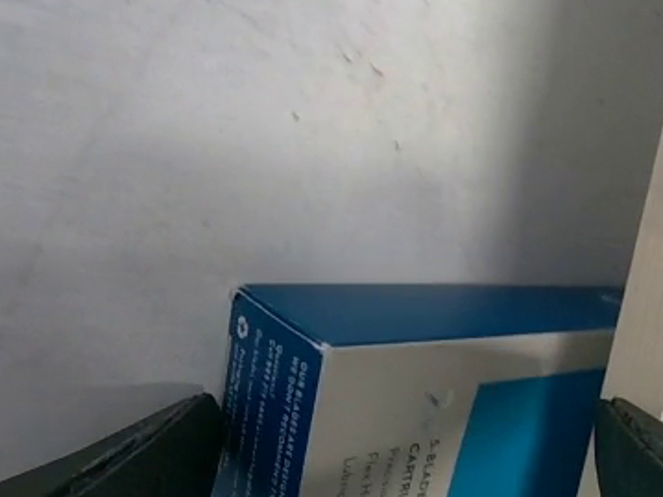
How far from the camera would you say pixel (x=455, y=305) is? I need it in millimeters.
Roughly 162 mm.
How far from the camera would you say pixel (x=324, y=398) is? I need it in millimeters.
Roughly 125 mm.
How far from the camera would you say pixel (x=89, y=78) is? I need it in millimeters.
Roughly 123 mm.
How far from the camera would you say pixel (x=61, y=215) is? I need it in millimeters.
Roughly 127 mm.
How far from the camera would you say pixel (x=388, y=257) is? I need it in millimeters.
Roughly 167 mm.
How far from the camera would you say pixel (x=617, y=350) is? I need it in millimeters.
Roughly 137 mm.
